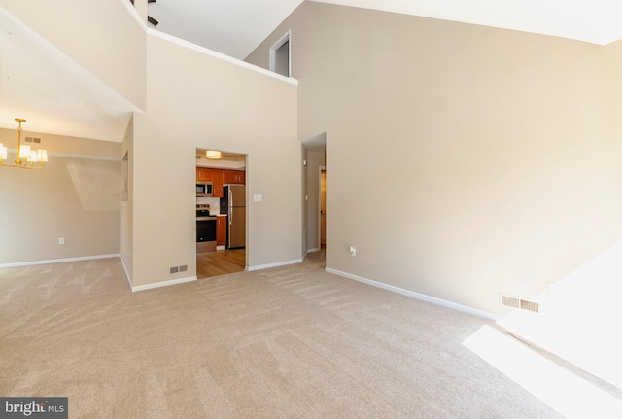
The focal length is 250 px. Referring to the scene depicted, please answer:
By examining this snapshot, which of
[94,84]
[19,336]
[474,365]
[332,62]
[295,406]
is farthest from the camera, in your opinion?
[332,62]

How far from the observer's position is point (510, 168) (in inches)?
96.4

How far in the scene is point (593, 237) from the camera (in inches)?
80.7

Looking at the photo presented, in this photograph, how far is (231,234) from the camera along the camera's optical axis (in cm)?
673

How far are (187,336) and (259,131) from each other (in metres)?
3.48

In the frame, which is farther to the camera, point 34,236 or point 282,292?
point 34,236

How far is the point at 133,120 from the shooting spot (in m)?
3.42

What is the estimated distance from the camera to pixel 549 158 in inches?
88.4

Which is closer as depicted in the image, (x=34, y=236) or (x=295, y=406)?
(x=295, y=406)

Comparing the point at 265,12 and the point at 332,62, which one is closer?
the point at 332,62

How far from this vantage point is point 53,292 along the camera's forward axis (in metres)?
3.45

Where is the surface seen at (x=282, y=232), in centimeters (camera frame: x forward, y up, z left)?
(489, -45, 56)

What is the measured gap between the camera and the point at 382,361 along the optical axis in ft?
6.28

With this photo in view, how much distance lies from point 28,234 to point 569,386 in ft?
26.1

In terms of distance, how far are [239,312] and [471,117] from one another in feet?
10.9

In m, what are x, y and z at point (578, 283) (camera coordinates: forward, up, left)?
(2.10, -0.62, -2.24)

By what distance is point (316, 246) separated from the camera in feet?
21.4

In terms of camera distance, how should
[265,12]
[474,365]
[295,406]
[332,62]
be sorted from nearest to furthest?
[295,406] < [474,365] < [332,62] < [265,12]

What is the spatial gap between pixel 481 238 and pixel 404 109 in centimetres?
184

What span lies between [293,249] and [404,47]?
148 inches

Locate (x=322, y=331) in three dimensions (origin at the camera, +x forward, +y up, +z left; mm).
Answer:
(2385, -1151, -106)

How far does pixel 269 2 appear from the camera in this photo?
16.3 feet

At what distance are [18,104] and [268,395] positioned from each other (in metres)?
4.76
